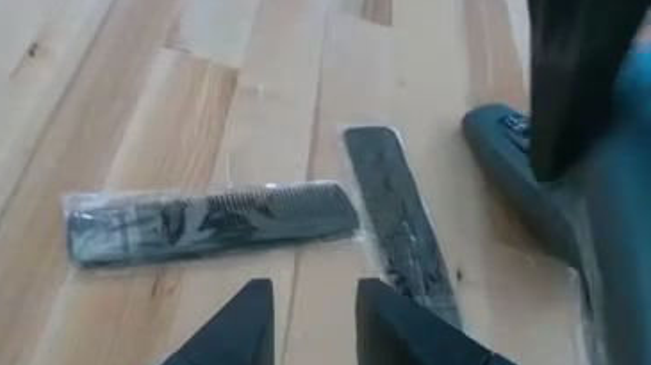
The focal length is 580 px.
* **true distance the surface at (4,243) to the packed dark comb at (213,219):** 3.3 in
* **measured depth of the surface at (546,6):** 6.3 in
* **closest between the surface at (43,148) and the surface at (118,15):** the surface at (43,148)
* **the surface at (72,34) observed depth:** 11.5 in
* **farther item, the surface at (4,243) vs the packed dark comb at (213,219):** the packed dark comb at (213,219)
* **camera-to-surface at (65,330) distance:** 7.9 in
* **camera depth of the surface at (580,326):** 10.9 in
